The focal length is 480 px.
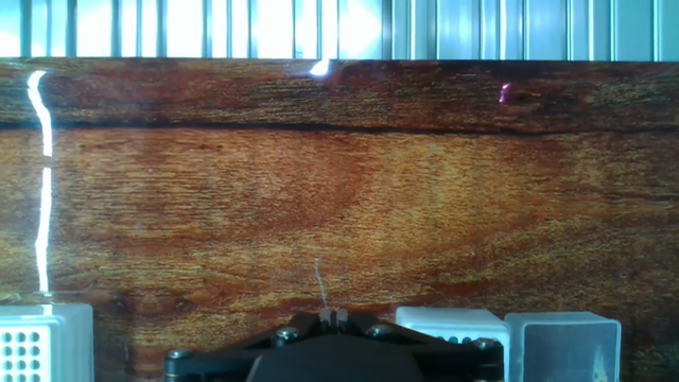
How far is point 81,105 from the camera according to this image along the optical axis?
42.5 centimetres

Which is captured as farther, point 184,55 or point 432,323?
point 184,55

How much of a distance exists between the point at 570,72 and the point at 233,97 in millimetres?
301

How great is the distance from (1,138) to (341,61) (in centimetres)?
30.7

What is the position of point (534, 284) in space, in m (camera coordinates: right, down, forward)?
(0.171, 0.087, 0.428)

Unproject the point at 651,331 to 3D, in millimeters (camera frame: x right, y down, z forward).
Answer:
(276, 129, 428)

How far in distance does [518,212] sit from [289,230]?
20.5 cm

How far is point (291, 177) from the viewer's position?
0.427 meters

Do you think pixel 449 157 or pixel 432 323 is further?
pixel 449 157

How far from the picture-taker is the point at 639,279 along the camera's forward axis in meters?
0.429

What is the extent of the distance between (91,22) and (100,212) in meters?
0.168

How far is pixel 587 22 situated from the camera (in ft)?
1.421

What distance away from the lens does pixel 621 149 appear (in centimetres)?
43.0

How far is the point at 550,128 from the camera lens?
43.0 centimetres

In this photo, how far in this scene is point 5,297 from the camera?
0.422m

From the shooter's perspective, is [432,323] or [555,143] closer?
[432,323]

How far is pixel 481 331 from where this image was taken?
0.371 meters

